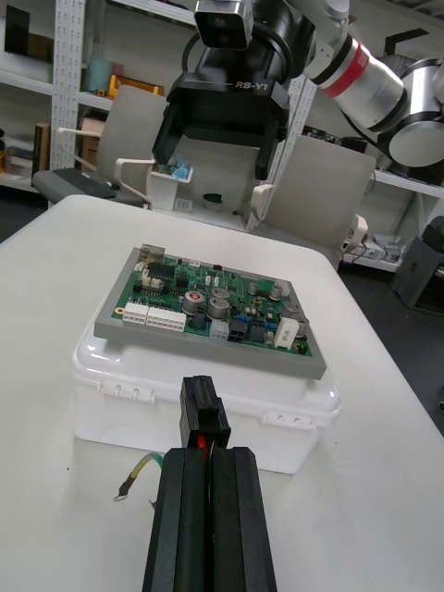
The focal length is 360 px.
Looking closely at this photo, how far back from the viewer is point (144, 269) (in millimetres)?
379

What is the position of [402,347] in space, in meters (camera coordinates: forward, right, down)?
(2.117, 1.079, 0.310)

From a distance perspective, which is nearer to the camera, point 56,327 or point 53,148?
point 56,327

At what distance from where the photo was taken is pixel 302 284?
2.759ft

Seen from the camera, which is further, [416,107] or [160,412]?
[416,107]

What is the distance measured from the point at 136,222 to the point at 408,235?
114.48 inches

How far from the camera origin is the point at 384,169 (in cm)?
285.1

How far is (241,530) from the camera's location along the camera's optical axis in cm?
8.3

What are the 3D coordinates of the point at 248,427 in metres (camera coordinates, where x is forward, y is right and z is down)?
(0.334, 0.027, 0.123)

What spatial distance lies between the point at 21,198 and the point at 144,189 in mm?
1227

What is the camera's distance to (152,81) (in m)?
2.59

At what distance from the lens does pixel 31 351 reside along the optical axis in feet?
1.44

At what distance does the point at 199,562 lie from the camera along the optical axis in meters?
0.08

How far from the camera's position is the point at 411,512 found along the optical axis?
0.37m

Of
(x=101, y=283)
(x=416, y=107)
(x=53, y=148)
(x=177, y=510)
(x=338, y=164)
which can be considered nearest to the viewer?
(x=177, y=510)

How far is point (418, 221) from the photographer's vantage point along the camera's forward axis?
3.04 metres

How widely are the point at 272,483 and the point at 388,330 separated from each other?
215.6cm

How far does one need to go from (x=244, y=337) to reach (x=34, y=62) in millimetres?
2810

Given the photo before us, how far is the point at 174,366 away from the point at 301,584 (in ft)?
0.66

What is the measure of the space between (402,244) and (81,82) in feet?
9.07

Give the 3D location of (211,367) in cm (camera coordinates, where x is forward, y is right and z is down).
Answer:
(30.6, -0.6, 6.2)

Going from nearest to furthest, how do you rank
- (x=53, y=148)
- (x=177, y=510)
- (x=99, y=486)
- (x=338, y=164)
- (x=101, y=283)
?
(x=177, y=510), (x=99, y=486), (x=101, y=283), (x=338, y=164), (x=53, y=148)

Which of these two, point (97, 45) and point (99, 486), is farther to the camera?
point (97, 45)
